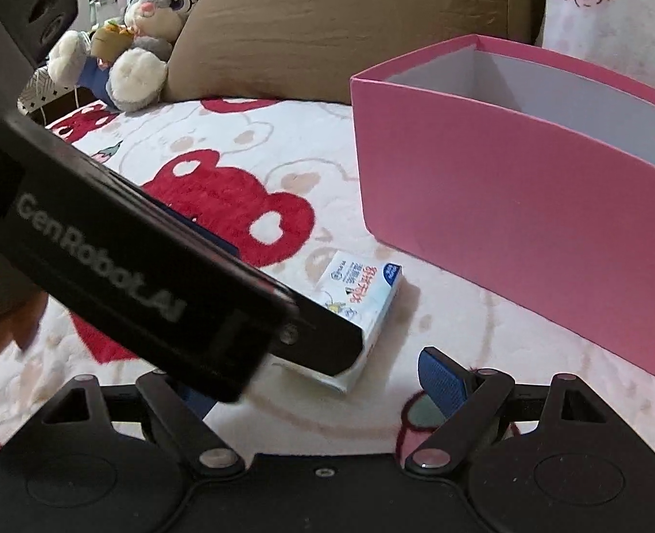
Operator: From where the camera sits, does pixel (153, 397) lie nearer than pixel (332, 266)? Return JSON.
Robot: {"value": true}
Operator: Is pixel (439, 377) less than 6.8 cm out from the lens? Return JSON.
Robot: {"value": false}
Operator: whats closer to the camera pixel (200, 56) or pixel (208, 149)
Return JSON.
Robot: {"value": "pixel (208, 149)"}
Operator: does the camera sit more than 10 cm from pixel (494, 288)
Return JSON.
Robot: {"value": true}
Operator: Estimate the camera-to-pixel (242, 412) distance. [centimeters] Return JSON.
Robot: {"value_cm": 16.6}
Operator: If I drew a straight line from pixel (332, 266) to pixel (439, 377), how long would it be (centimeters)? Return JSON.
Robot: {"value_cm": 11.1}
